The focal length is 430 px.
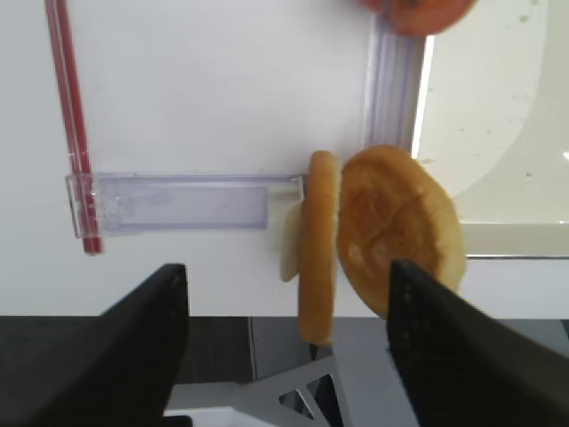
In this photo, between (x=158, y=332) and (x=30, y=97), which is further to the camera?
(x=30, y=97)

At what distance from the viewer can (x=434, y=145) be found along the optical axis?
0.247 meters

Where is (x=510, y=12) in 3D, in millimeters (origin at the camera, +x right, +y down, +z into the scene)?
(114, -91, 222)

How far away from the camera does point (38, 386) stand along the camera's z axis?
2.44 inches

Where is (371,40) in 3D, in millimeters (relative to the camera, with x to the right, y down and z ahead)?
(45, -79, 228)

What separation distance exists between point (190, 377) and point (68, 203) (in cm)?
110.9

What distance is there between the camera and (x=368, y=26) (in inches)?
8.87

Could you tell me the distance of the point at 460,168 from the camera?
25.2 cm

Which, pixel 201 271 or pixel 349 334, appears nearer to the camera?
pixel 201 271

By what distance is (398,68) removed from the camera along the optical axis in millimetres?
232

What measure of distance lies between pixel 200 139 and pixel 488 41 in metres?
0.162

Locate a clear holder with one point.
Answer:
(179, 201)

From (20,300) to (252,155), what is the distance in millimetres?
182

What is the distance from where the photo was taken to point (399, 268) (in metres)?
0.110

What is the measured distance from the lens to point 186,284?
0.119 metres

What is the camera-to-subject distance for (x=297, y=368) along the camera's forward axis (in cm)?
42.3

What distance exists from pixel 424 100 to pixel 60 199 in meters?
0.217

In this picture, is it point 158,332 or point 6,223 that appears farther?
point 6,223
